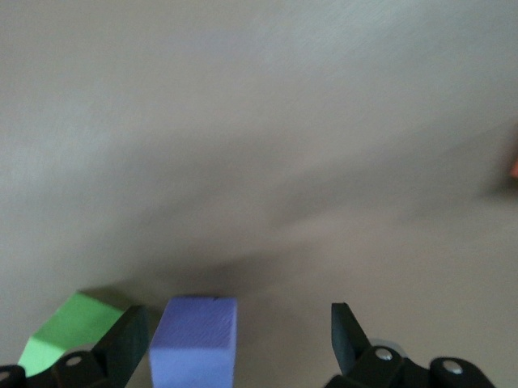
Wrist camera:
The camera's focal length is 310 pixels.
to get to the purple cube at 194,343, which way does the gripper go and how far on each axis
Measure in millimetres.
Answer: left by 36 mm, then down by 54 mm, then forward by 55 mm
